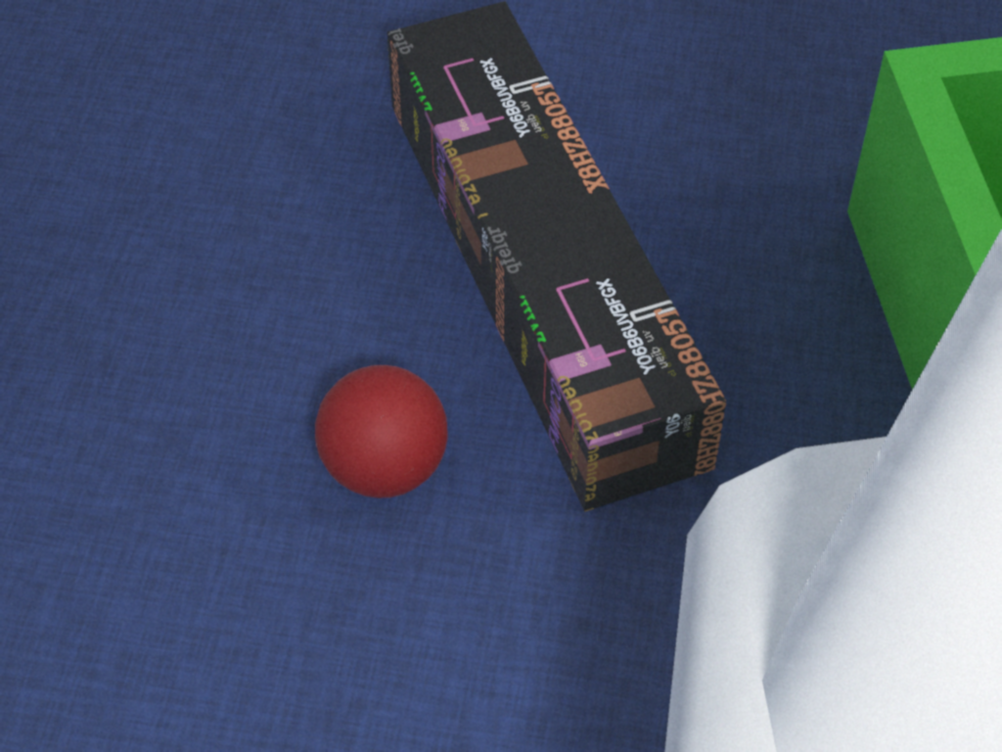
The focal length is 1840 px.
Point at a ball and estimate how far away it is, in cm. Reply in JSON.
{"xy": [381, 431], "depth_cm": 53.2}
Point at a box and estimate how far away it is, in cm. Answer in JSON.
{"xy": [554, 258], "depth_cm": 56.8}
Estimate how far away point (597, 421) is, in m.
0.532
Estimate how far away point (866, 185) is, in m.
0.605
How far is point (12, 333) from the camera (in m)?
0.599
